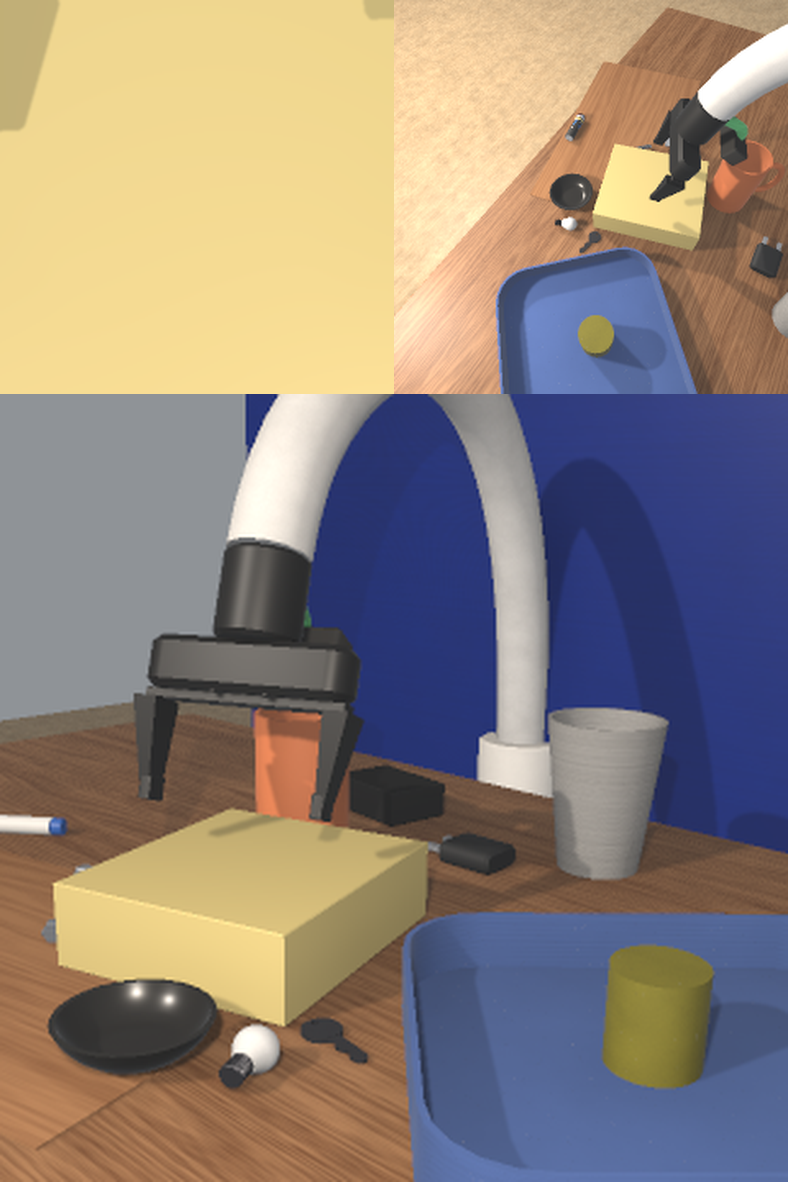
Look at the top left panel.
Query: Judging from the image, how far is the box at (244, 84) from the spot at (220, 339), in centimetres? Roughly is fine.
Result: 7 centimetres or so.
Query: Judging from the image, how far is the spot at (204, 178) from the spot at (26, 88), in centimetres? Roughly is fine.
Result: 4 centimetres or so.
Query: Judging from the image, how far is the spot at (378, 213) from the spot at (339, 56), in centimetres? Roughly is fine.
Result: 4 centimetres or so.
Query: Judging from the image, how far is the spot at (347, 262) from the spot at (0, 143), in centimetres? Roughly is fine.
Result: 8 centimetres or so.
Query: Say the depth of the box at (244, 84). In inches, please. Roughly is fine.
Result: About 4 inches.
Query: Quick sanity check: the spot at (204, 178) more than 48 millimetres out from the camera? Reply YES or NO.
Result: YES.
